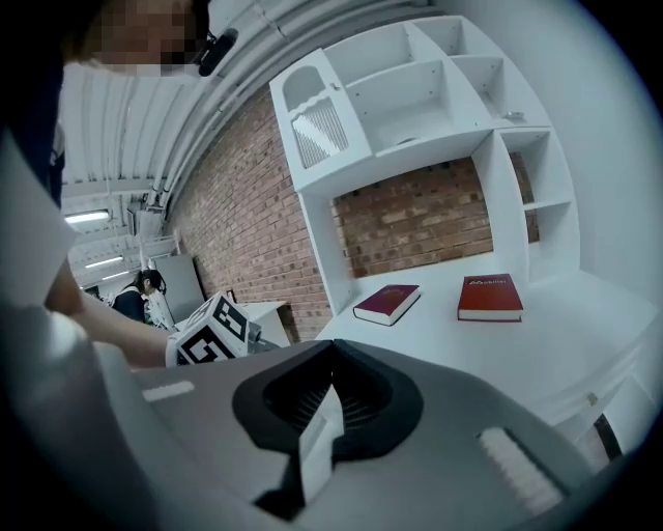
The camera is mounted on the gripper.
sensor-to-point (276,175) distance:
92.4 centimeters
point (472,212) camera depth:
54.9 centimeters
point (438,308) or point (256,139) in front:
point (438,308)
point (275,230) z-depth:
101.9 centimeters
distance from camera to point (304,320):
108.7 centimeters
